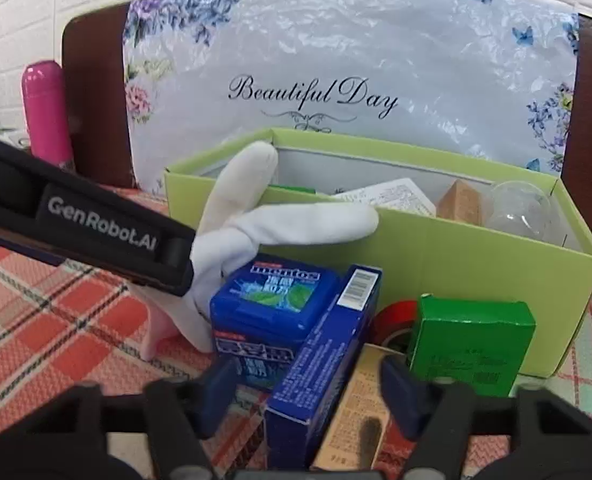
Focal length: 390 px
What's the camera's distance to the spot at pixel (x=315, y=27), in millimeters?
Maybe 330 millimeters.

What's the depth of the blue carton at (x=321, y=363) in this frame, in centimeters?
About 15.2 centimeters from the camera.

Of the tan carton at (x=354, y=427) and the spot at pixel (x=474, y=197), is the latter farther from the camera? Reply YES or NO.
YES

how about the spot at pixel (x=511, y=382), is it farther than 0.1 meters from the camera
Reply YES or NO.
YES

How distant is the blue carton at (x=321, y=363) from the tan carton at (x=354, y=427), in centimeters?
The distance is about 3.4 centimeters.

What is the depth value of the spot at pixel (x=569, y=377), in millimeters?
Close to 203 millimeters.

